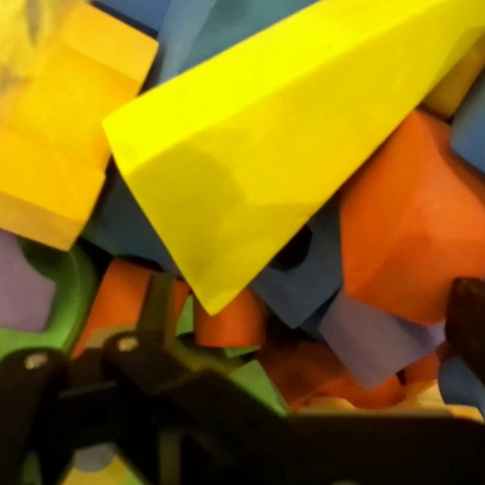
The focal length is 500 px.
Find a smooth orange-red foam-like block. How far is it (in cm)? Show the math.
Location: (425, 207)
Opposite edges: (354, 298), (472, 167)
Span in the image = sqrt((472 - 354)^2 + (298 - 167)^2) = 176 px
True span ≈ 5.2 cm
Depth = focal length * true span / span in the image = 500 * 5.2 / 176 = 14.8 cm
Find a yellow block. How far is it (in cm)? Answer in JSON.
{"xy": [243, 141], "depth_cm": 13.8}
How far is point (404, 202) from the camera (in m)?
0.15
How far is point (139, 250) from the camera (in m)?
0.21
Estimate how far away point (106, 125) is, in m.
0.14
